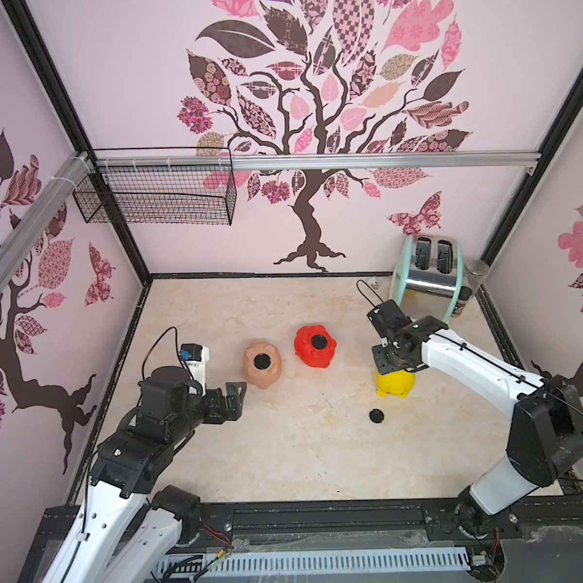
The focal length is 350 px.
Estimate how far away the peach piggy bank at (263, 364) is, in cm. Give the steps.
Actual size ≈ 12.9 cm
Endpoints: (263, 341), (263, 388)
Apparent size = 388 - 341 = 47 px
Distance = focal length * actual size / apparent size = 350 * 12.9 / 47 = 96.1 cm
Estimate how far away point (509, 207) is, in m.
1.074
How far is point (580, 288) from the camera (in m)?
0.844
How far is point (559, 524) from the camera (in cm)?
75.2
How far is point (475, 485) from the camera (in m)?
0.645
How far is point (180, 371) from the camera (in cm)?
55.3
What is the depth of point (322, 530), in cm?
75.2
